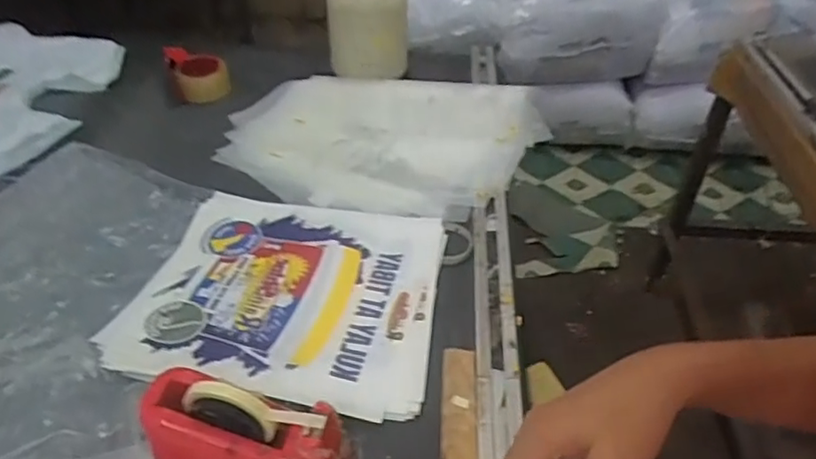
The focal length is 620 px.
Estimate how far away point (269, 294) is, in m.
0.830
